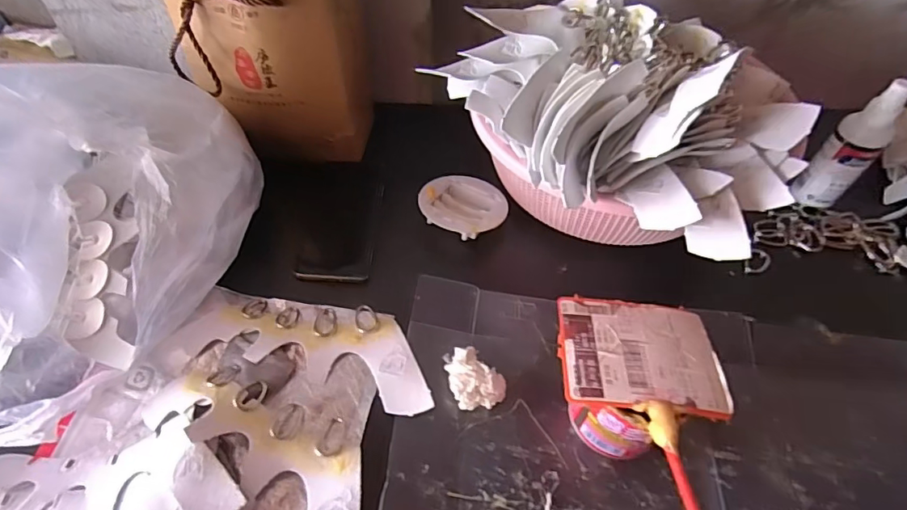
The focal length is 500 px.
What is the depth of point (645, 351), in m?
0.338
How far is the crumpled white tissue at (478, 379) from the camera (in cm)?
39.6
